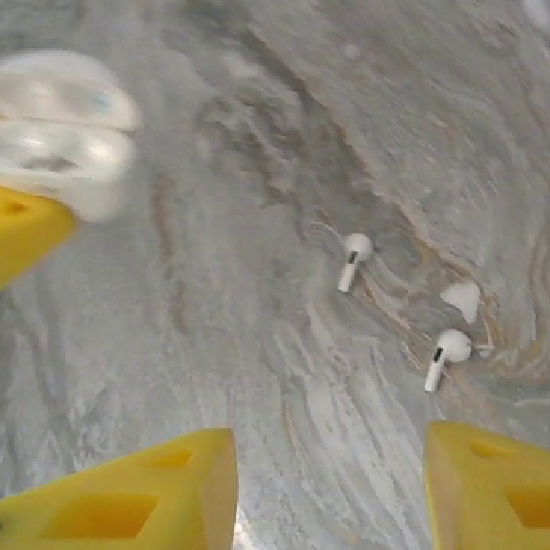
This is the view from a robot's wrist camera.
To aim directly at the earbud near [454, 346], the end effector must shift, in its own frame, down.
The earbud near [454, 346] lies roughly 0.200 m from the fingertips.
